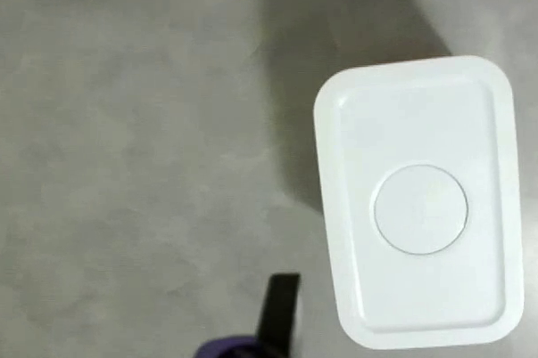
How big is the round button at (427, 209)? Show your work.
True span ≈ 5.0 cm
Edges: (374, 209), (467, 209)
Apparent span = 467 − 374 = 93 px
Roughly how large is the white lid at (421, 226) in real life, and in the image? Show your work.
True span ≈ 16.0 cm
Edges: (409, 62), (431, 346)
Apparent span = √((431 − 409)² + (346 − 62)²) = 285 px
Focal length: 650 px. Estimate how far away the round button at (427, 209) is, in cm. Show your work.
Distance = focal length × true span / apparent span = 650 × 5.0 / 93 = 34.9 cm
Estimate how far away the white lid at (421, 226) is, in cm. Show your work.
Distance = focal length × true span / apparent span = 650 × 16.0 / 285 = 36.5 cm
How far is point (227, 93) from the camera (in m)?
0.518
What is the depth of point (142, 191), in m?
0.546
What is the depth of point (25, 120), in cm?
53.8
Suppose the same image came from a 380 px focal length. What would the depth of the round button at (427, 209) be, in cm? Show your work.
Distance = focal length × true span / apparent span = 380 × 5.0 / 93 = 20.4 cm
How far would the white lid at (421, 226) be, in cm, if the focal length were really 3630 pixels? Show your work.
Distance = focal length × true span / apparent span = 3630 × 16.0 / 285 = 203.8 cm
